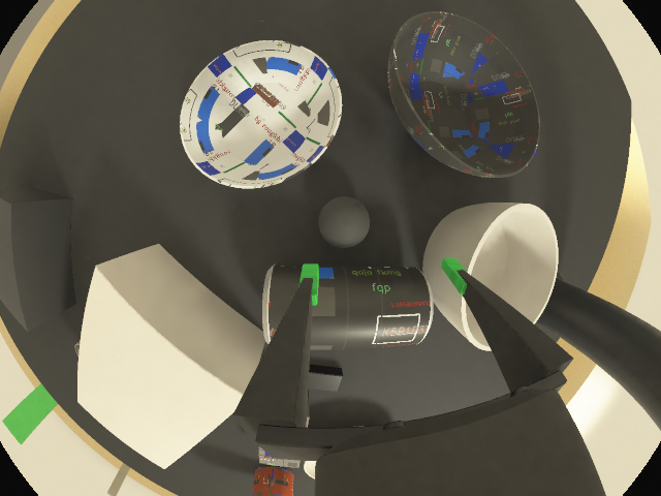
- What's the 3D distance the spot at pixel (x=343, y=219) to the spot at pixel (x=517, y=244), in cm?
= 20
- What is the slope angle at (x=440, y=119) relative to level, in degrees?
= 0
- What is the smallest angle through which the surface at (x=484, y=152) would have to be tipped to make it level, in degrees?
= 56
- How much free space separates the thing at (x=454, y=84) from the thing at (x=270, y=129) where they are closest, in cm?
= 3
